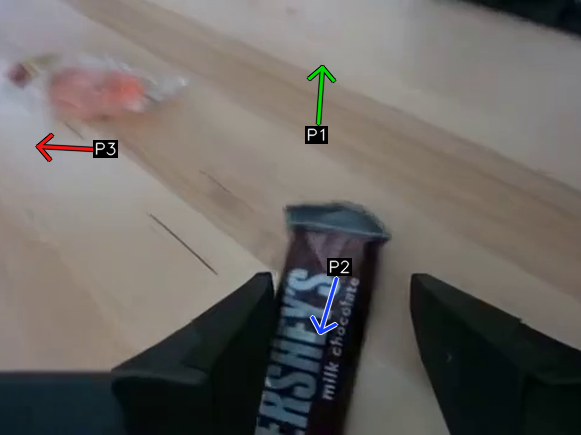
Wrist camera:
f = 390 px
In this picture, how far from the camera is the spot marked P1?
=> 6.3 inches
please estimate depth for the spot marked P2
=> 4.0 inches
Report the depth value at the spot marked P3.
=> 6.6 inches
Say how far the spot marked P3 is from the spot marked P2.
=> 5.6 inches
